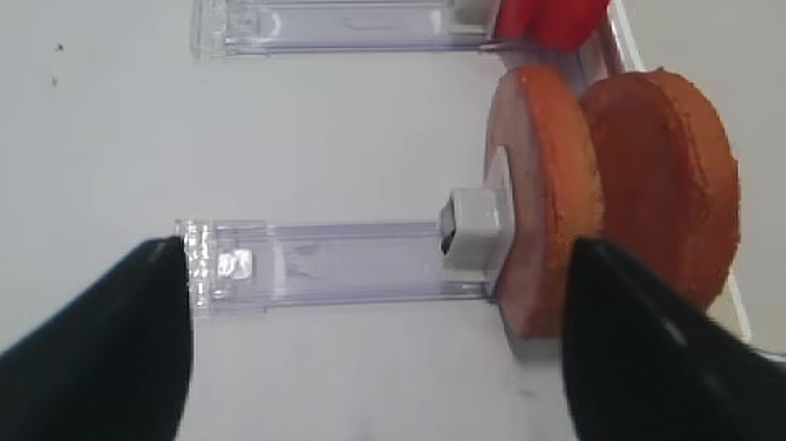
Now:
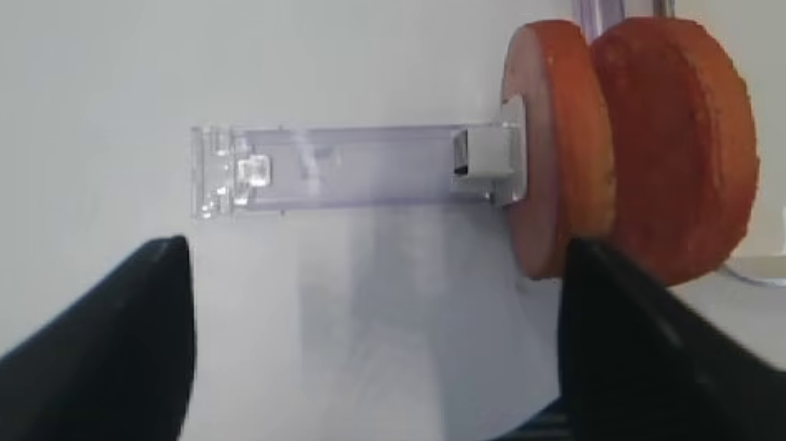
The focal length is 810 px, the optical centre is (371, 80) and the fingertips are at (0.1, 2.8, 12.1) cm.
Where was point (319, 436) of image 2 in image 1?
out of view
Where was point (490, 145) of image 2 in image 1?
[476, 206]
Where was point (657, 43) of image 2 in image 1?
[624, 84]
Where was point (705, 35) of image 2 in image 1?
[665, 72]
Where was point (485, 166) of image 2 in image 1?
[472, 225]
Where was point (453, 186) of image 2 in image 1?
[441, 271]
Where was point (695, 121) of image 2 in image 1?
[668, 131]
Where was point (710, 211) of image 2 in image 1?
[699, 210]
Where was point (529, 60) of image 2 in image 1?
[509, 107]
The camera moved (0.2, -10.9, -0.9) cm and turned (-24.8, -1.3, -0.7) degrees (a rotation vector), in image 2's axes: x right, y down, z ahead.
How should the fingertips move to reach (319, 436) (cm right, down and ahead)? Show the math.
In image 1: out of view, so can't triangulate
Depth: about 32.3 cm
Right of the camera = (x - centre x) * depth / focal length = (319 - 371) * 32.3 / 810 = -2.1 cm
Down from the camera = (y - centre y) * depth / focal length = (436 - 80) * 32.3 / 810 = 14.2 cm
From the fingertips = (right, down, depth) - fingertips = (-2.1, 14.2, 32.3) - (0.1, 2.8, 12.1) = (-2.2, 11.4, 20.2) cm
Is that point where the fingertips would close? no
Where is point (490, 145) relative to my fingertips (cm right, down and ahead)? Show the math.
In image 1: (476, 206)
Lens distortion: small
Corrected for the turn = (476, 206) rotated by (24.8, 1.3, 0.7) degrees = (499, -150)
Parallax in y = -150 - 145 = -295 px
Pixels from centre = -150 - 80 = -230 px
Depth = (focal length * move down - pixels from centre * move ahead) / parallax = (810 * (-10.9) - (-230) * (-0.9)) / (-295) = (-8829 - 207) / (-295) = -9036 / (-295) = 30.6 cm
Right of the camera = (x - centre x) * depth / focal length = (490 - 371) * 30.6 / 810 = 4.5 cm
Down from the camera = (y - centre y) * depth / focal length = (145 - 80) * 30.6 / 810 = 2.5 cm
From the fingertips = (right, down, depth) - fingertips = (4.5, 2.5, 30.6) - (0.1, 2.8, 12.1) = (4.4, -0.3, 18.5) cm
Is that point where the fingertips would close? no
